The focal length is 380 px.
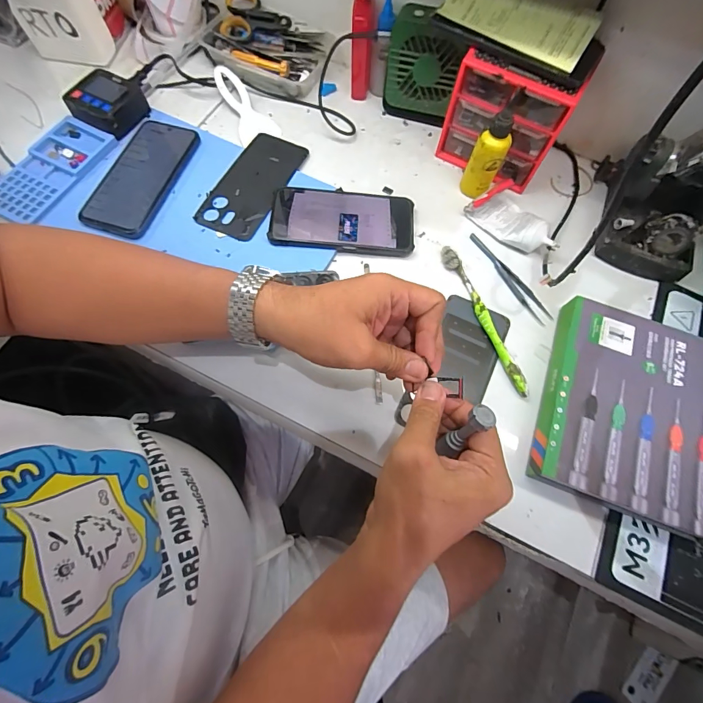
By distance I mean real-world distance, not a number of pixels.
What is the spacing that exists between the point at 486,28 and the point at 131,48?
47.1cm

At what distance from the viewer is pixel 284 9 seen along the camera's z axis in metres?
0.534

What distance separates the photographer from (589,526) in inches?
13.63

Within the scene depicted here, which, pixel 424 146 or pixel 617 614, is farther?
pixel 617 614

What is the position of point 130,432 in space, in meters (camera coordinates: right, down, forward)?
(-0.198, 0.073, 0.340)

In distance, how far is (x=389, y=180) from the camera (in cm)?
47.9

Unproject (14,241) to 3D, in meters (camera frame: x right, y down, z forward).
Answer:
(-0.253, -0.083, 0.284)

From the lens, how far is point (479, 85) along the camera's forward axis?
16.73 inches

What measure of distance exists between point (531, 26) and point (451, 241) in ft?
0.705

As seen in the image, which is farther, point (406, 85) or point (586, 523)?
point (406, 85)

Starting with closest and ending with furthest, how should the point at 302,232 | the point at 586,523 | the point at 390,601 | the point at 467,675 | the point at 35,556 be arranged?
the point at 35,556, the point at 390,601, the point at 586,523, the point at 302,232, the point at 467,675

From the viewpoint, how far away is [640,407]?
13.97 inches

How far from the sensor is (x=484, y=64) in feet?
1.283

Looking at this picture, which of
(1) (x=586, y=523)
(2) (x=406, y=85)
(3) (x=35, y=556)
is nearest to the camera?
(3) (x=35, y=556)

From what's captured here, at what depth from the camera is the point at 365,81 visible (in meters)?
0.519

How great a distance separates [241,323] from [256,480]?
0.300 m

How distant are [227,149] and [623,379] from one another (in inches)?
20.23

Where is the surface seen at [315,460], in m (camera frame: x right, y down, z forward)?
(-0.104, 0.312, 1.087)

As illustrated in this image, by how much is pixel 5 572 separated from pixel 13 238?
0.237 metres

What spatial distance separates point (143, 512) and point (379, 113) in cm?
54.0

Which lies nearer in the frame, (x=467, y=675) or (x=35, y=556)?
(x=35, y=556)

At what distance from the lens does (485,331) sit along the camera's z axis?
0.408 meters

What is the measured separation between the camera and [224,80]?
505 millimetres
